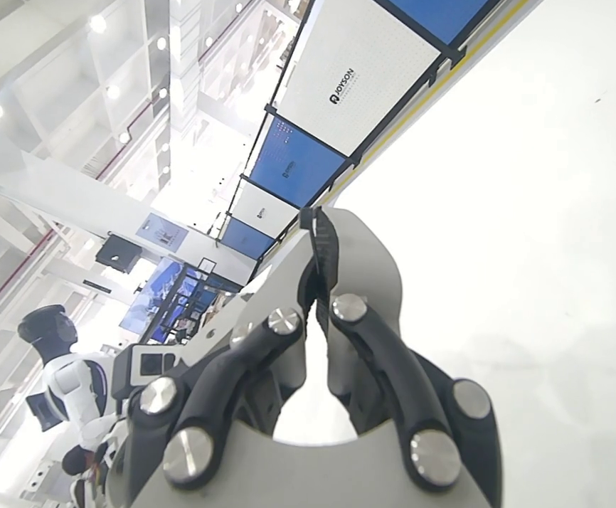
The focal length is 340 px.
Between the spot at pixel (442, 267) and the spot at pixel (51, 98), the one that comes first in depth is the spot at pixel (442, 267).
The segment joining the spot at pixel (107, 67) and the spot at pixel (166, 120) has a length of one hundred thirty-six centimetres.
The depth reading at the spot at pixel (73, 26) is four hundred forty-eight centimetres.
